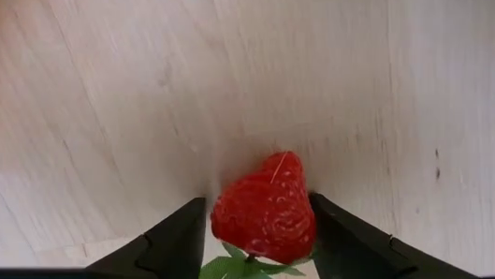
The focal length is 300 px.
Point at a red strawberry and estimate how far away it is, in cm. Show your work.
Position in the image: (262, 213)
Endpoints: (212, 225), (308, 202)
Size in the image = sqrt((308 - 212)**2 + (225 - 202)**2) = 99 px
Actual size ~ 2.7 cm
Distance = focal length * actual size / size in the image = 300 * 2.7 / 99 = 8.2 cm
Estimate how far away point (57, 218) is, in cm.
10.3
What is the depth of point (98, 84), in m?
0.086
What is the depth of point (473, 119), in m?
0.086
